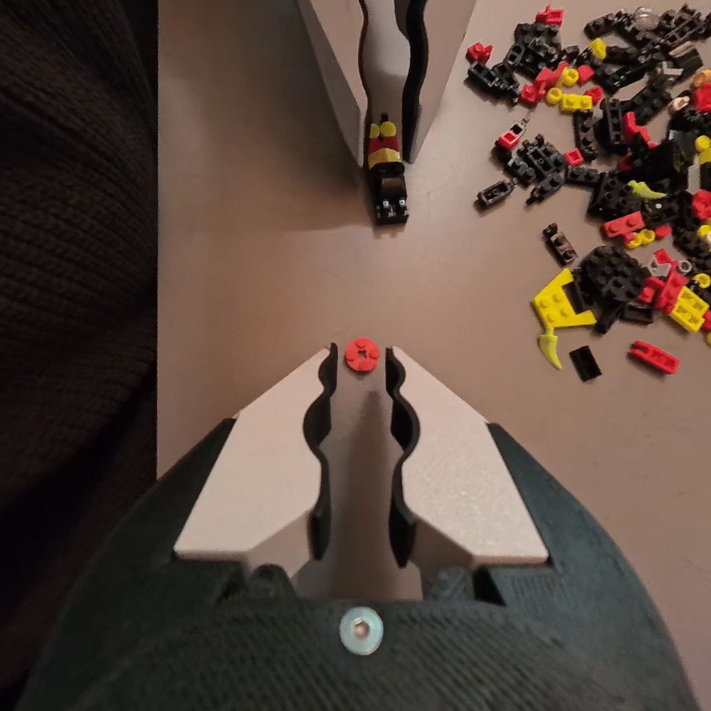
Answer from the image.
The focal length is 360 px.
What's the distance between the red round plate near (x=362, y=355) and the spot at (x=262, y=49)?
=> About 17.0 cm.
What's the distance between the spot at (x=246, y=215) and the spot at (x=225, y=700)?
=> About 18.3 cm.
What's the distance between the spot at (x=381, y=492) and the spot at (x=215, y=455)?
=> About 9.7 cm.
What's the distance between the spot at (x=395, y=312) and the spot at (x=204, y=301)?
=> About 9.1 cm.
